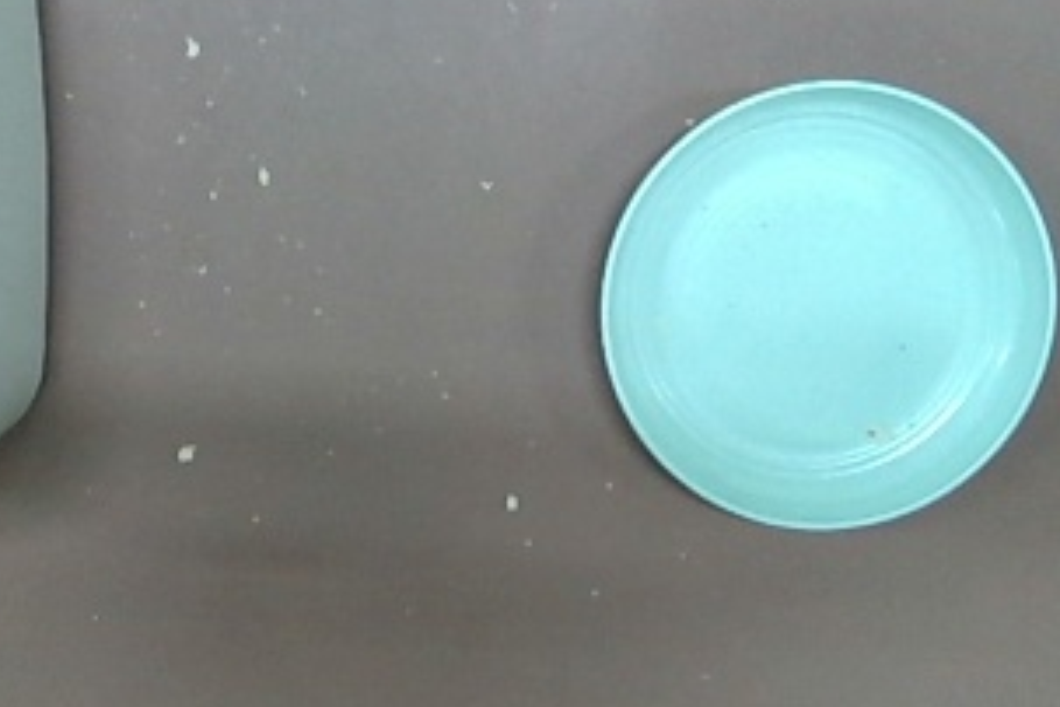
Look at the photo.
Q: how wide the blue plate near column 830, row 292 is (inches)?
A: The blue plate near column 830, row 292: about 7.7 inches.
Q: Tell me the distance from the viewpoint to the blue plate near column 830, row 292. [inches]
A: Somewhere near 23.6 inches.
